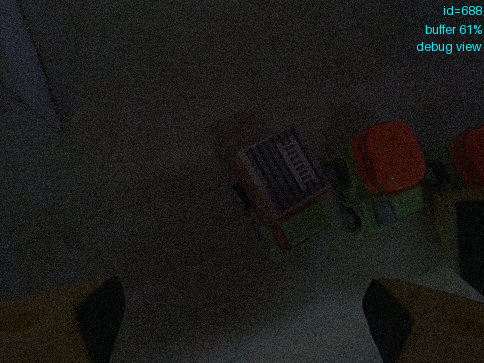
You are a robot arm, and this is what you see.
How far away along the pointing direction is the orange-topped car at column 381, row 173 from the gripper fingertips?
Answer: 3.9 centimeters
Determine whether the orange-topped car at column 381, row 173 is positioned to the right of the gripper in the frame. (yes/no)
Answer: yes
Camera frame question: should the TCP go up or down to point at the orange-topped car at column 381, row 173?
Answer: up
